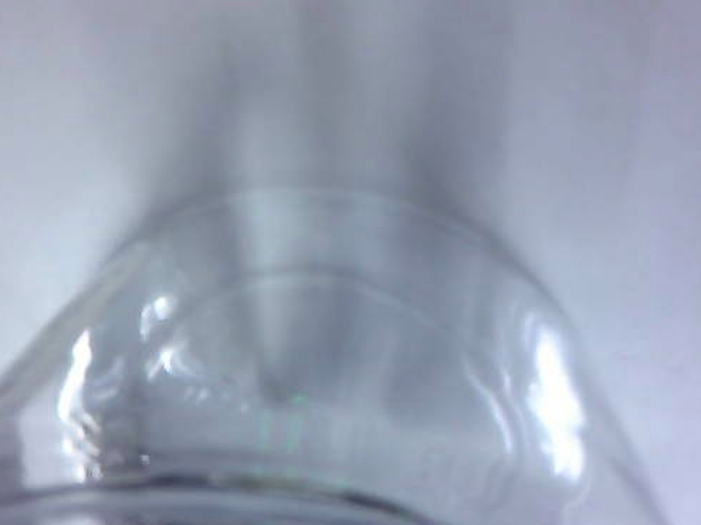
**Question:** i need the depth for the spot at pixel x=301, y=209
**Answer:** 0.149 meters

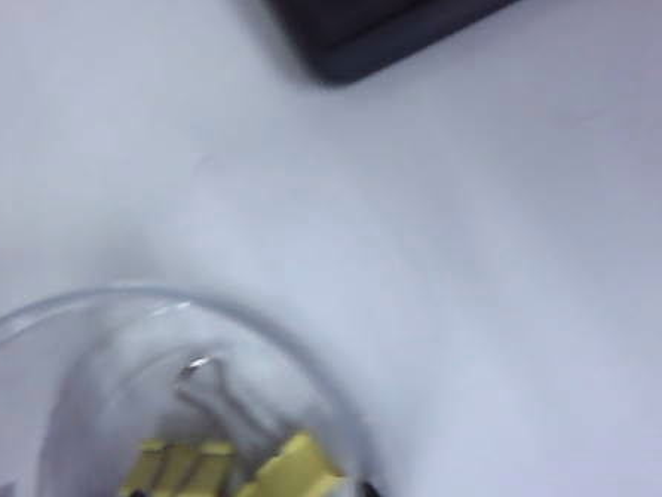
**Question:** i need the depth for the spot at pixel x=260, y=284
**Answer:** 0.186 meters

